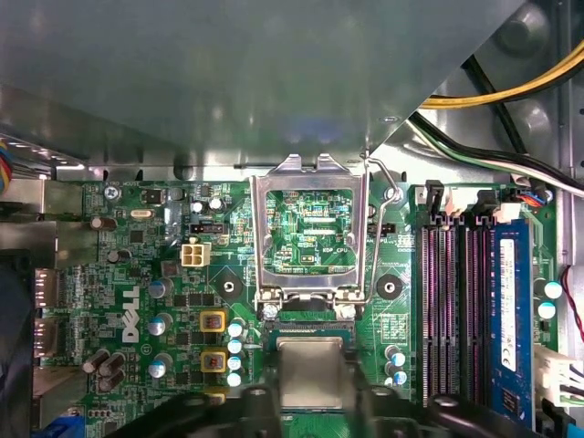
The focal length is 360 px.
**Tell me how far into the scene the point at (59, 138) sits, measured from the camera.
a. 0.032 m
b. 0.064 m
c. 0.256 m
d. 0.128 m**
d. 0.128 m

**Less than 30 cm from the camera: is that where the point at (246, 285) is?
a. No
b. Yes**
b. Yes

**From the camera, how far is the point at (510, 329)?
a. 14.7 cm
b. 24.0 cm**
a. 14.7 cm

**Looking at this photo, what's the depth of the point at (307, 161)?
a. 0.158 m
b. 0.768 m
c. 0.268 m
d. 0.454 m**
a. 0.158 m

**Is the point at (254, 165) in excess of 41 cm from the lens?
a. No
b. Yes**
a. No

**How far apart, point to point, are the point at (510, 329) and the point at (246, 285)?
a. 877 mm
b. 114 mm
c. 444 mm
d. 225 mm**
b. 114 mm

